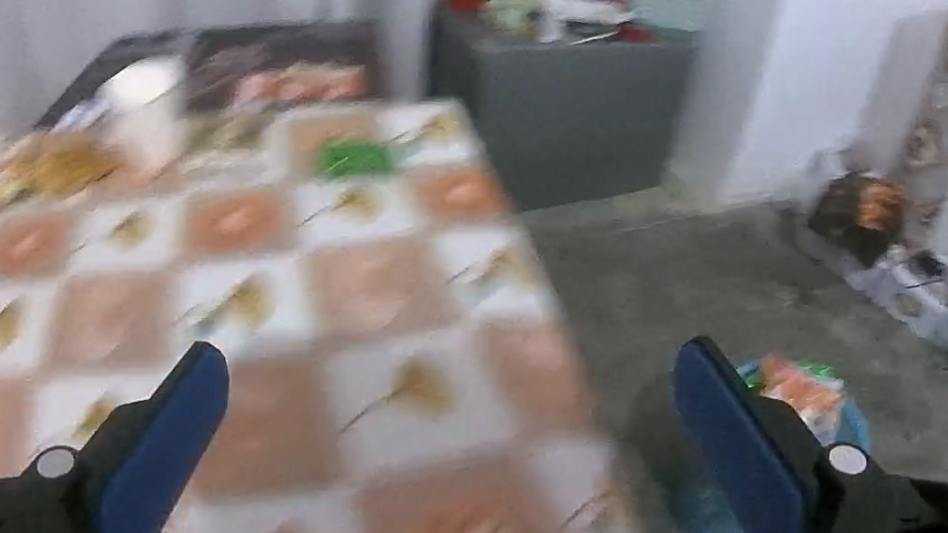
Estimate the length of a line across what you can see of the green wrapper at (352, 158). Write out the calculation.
Physical size ≈ 7.4 cm
Endpoints: (316, 162), (393, 155)
Size in pixels = sqrt((393 - 316)^2 + (162 - 155)^2) = 77 px
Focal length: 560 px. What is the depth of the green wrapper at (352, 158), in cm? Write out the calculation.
Distance = focal length * physical size / size in pixels = 560 * 7.4 / 77 = 53.8 cm
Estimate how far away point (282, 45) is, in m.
0.933
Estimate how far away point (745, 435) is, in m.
0.077
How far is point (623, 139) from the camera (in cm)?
128.2
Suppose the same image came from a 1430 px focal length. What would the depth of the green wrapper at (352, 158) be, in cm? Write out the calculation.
Distance = focal length * physical size / size in pixels = 1430 * 7.4 / 77 = 137.4 cm
